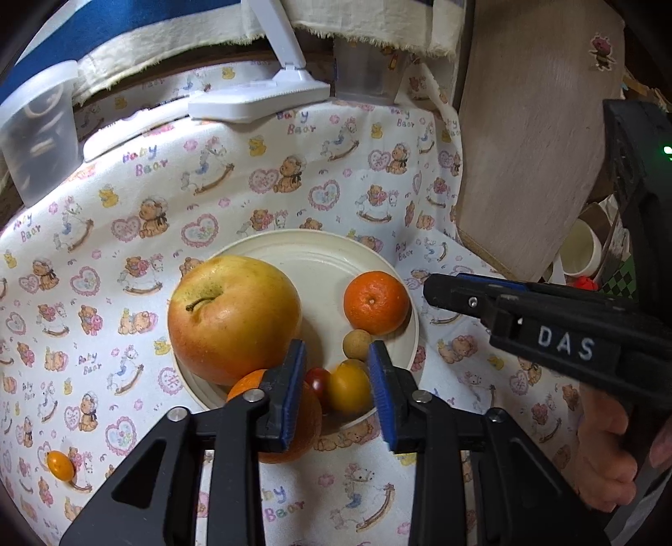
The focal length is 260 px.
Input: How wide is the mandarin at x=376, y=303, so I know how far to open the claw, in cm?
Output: Just about 5 cm.
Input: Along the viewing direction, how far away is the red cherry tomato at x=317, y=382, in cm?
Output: The camera is 14 cm from the red cherry tomato at x=317, y=382.
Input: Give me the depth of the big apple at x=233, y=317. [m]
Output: Close to 0.12 m.
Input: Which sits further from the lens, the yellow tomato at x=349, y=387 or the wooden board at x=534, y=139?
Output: The more distant is the wooden board.
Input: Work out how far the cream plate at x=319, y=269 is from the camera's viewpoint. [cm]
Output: It's about 25 cm away.
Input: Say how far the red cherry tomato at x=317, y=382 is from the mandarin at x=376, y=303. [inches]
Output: Roughly 3 in in a straight line.
